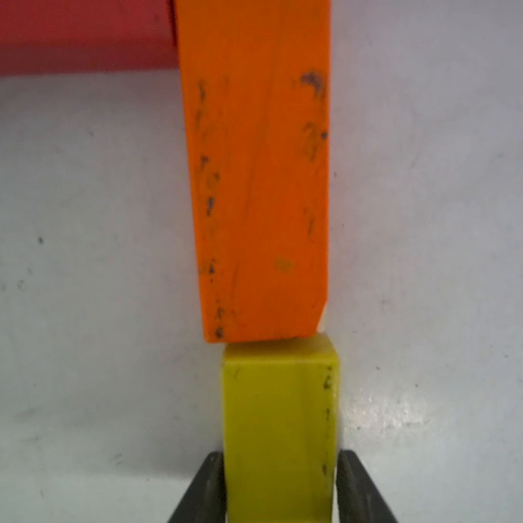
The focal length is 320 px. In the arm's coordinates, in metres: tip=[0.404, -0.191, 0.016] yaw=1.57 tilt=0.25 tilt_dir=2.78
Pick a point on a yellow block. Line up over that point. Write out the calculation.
Yellow block: pixel (279, 403)
Going straight down, the gripper lands at: (274, 465)
Offset right in the image ≈ 0.000 m
Offset up in the image ≈ 0.029 m
Image right, in the arm's axes = (cos(yaw), sin(yaw)) = (cos(1.57), sin(1.57)) = (0.001, 1.000)
Image up, in the arm's axes = (-sin(yaw), cos(yaw)) = (-1.000, 0.001)
Move = offset right · image right + offset up · image up = 0.000 · (0.001, 1.000) + 0.029 · (-1.000, 0.001) = (-0.029, 0.000) m
New position = tip + move = (0.404, -0.191) + (-0.029, 0.000) = (0.375, -0.191) m
Distance to move = √((-0.029)² + 0.000²) = 0.029 m
Lined up before moving (within 0.02 m)? 0.029 ≥ 0.02, so no
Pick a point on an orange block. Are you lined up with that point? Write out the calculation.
Orange block: pixel (259, 171)
Going straight down, the gripper lands at: (274, 465)
Offset right in the image ≈ -0.004 m
Offset up in the image ≈ 0.076 m
Image right, in the arm's axes = (cos(yaw), sin(yaw)) = (cos(1.57), sin(1.57)) = (0.001, 1.000)
Image up, in the arm's axes = (-sin(yaw), cos(yaw)) = (-1.000, 0.001)
Move = offset right · image right + offset up · image up = -0.004 · (0.001, 1.000) + 0.076 · (-1.000, 0.001) = (-0.076, -0.004) m
New position = tip + move = (0.404, -0.191) + (-0.076, -0.004) = (0.328, -0.195) m
Distance to move = √((-0.076)² + (-0.004)²) = 0.076 m
Lined up (within 0.02 m)? 0.076 ≥ 0.02, so no
